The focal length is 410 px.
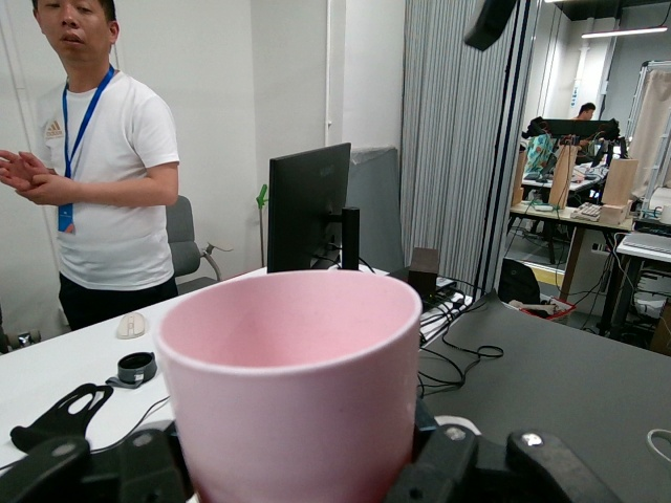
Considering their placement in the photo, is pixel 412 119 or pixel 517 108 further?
pixel 412 119

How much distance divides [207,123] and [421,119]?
1273 mm

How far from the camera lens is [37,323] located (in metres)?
1.910

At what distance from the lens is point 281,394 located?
0.269 ft

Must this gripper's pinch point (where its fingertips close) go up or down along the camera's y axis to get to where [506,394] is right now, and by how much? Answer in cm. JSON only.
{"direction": "down", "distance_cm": 22.3}

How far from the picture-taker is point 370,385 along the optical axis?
0.290ft

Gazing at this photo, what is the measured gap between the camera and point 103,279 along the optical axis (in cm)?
117.5

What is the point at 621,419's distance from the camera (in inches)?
30.29

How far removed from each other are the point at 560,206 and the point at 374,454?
2839 millimetres

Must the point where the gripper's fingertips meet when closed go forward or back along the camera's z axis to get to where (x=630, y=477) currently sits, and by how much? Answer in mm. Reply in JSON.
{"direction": "forward", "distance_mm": 478}

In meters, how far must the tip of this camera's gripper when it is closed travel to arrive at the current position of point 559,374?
0.916

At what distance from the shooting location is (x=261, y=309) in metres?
0.141

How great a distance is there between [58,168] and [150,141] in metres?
0.267

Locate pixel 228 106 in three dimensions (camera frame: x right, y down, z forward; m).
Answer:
(-0.666, -0.897, 2.428)

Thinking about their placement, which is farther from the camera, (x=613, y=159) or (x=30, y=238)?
(x=613, y=159)

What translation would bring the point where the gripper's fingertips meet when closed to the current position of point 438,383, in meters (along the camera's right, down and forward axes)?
(0.222, 0.208, 0.695)

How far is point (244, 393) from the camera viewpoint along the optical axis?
0.270 feet

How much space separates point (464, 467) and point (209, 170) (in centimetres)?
253.2

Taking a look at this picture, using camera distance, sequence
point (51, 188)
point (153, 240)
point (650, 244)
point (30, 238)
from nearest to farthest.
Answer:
point (51, 188)
point (153, 240)
point (30, 238)
point (650, 244)

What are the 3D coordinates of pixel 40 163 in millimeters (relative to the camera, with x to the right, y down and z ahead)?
(-747, -230, 1007)

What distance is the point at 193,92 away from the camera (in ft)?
7.384

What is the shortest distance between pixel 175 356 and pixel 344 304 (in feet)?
0.221

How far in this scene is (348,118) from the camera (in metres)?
2.199

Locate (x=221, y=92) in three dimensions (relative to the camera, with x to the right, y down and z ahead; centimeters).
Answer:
(-69.0, -96.1, 238.1)

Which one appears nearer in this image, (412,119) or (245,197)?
(412,119)

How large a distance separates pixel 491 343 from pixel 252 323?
3.274 feet

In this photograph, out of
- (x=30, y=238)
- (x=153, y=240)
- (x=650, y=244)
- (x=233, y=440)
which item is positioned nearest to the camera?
(x=233, y=440)
